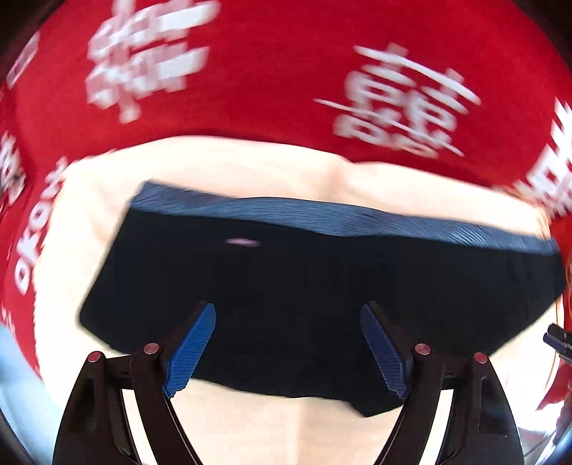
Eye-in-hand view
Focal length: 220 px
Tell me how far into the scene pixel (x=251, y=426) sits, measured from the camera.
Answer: 163 millimetres
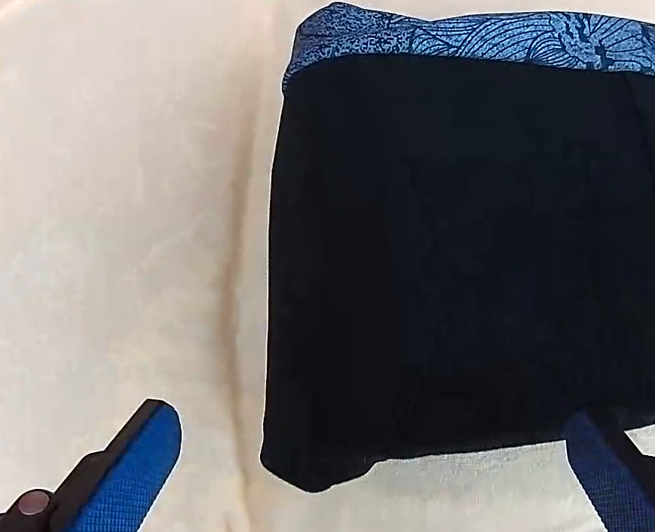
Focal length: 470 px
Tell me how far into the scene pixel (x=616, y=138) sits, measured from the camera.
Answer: 167 millimetres
